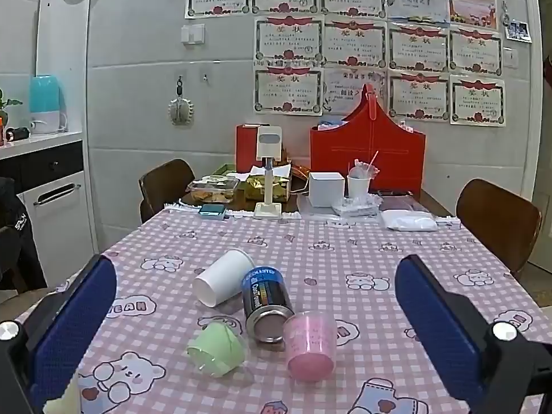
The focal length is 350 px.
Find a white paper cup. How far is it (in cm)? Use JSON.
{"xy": [219, 281], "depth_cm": 50.4}
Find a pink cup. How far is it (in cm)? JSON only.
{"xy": [310, 333], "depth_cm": 36.6}
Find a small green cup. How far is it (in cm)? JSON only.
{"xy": [216, 350], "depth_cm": 34.6}
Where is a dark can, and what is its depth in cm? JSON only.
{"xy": [266, 302], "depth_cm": 42.1}
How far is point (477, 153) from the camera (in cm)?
129.4
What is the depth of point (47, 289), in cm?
99.5
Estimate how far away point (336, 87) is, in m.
1.363
